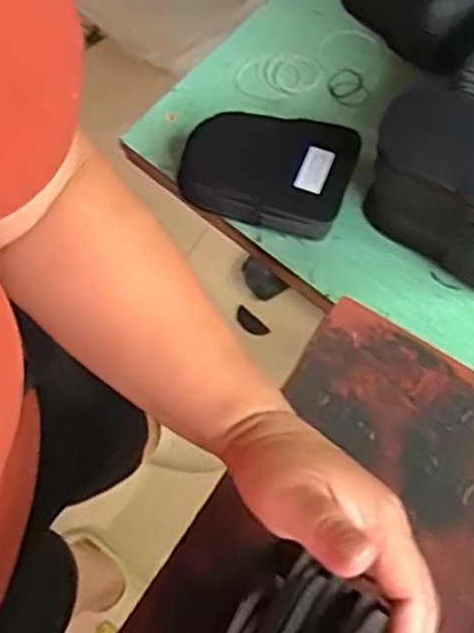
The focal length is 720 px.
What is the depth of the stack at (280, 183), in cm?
60.8
